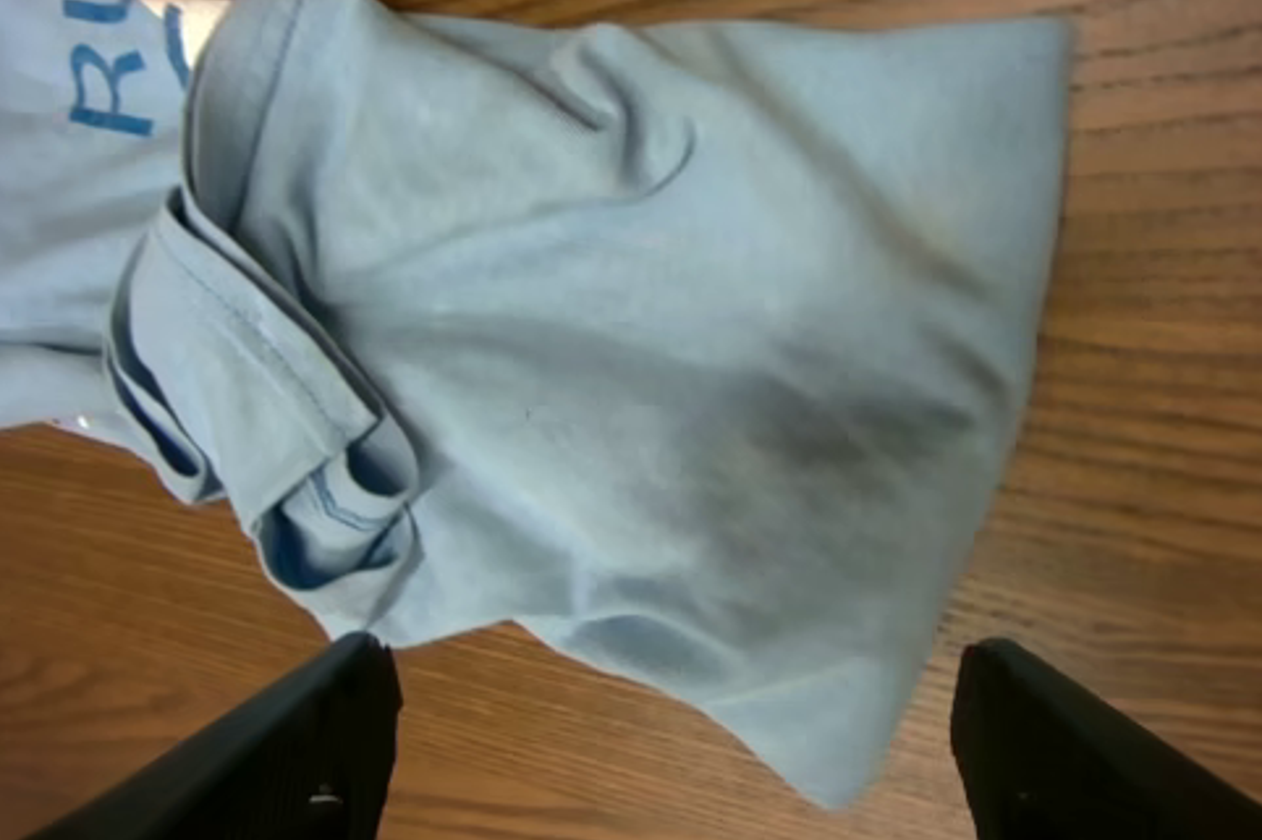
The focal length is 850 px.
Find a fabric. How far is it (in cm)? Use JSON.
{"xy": [566, 331], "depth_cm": 21.3}
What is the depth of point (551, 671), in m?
0.261
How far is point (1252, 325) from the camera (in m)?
0.176
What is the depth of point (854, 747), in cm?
21.1
